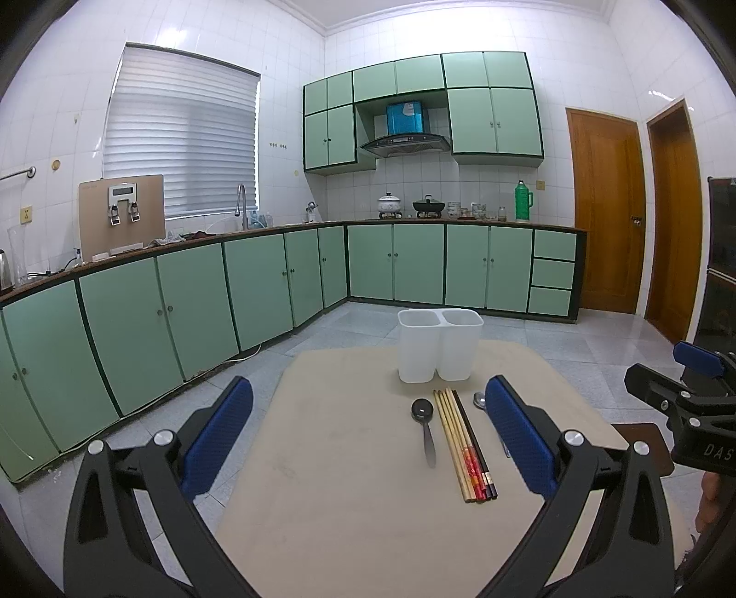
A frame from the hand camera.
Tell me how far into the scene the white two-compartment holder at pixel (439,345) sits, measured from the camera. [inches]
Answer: 19.4 inches
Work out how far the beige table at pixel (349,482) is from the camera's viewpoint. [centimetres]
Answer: 30.1 centimetres
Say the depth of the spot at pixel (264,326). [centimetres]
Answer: 181.2 centimetres
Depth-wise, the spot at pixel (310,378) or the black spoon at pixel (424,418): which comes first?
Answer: The black spoon at pixel (424,418)
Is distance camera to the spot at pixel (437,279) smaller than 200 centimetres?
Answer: No
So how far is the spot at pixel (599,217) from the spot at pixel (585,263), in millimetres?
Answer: 512 millimetres
